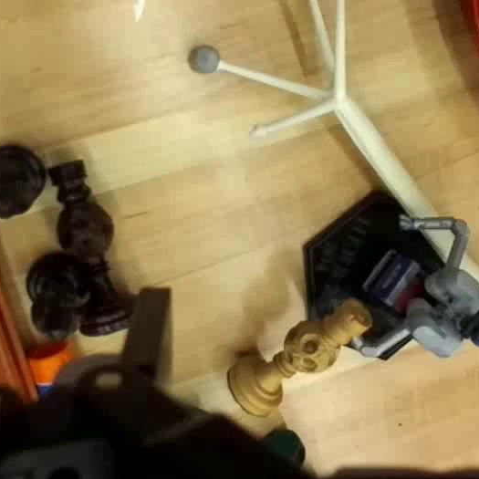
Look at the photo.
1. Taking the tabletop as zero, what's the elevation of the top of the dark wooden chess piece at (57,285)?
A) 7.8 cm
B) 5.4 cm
B
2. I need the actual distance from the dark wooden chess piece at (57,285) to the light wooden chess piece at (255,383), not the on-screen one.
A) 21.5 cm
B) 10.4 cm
B
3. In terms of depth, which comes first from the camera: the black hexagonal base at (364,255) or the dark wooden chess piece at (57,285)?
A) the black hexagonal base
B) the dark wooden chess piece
B
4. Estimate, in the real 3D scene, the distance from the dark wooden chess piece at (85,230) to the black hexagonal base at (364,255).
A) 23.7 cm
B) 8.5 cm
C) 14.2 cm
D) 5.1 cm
C
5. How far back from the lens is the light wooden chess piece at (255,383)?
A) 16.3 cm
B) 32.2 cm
B
